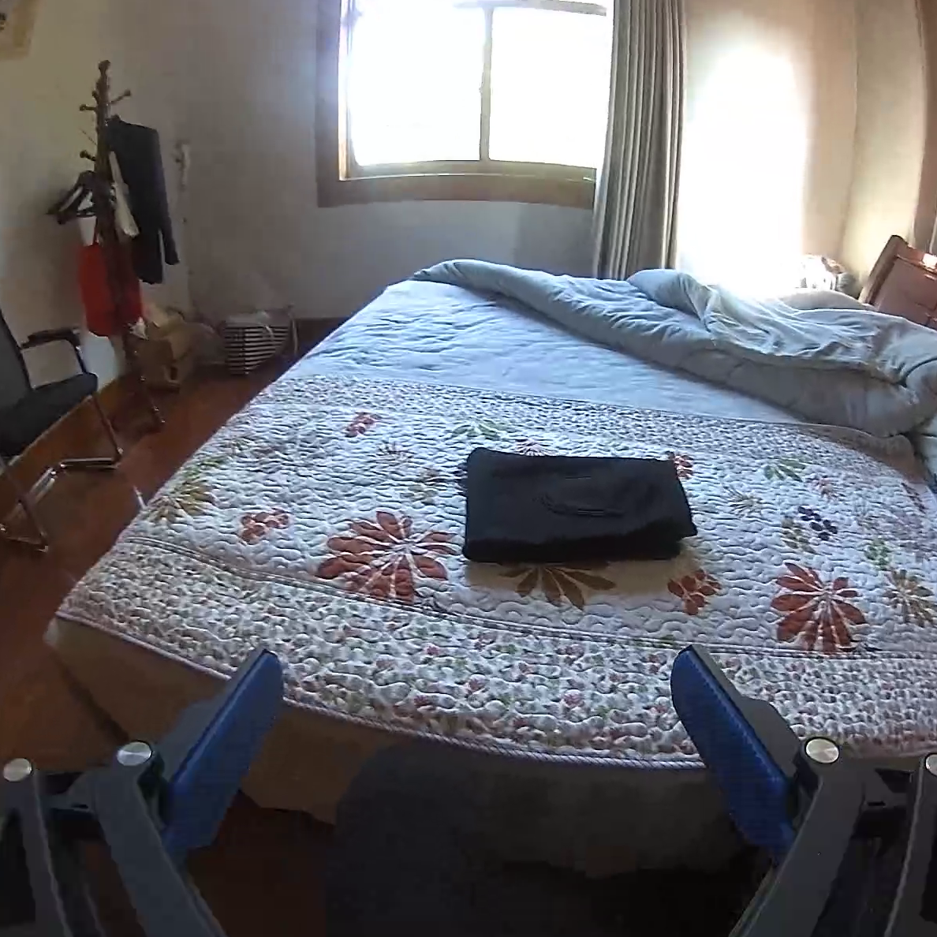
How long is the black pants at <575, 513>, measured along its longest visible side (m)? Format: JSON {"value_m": 0.317}
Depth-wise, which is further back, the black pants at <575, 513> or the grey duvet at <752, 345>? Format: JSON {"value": "grey duvet"}
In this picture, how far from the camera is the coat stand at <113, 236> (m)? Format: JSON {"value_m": 1.354}
